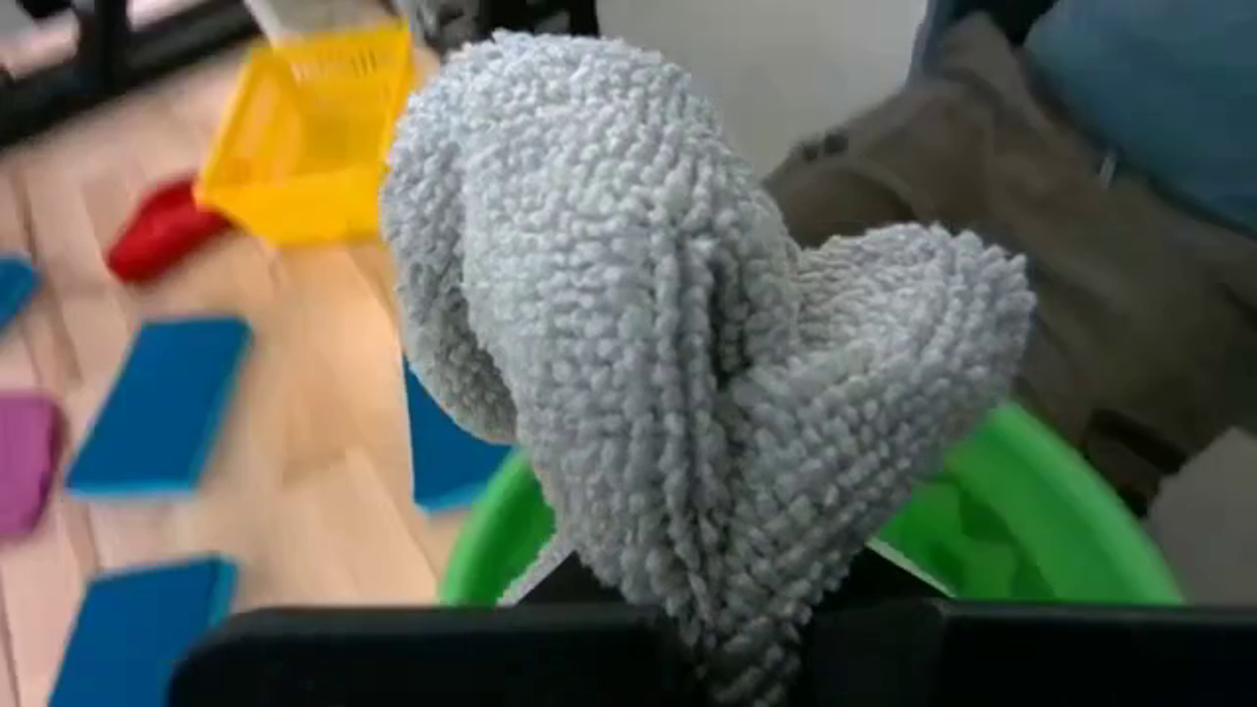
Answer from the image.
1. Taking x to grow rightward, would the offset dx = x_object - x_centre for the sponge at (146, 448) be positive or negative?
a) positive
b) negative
b)
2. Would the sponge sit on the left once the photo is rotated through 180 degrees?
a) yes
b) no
b)
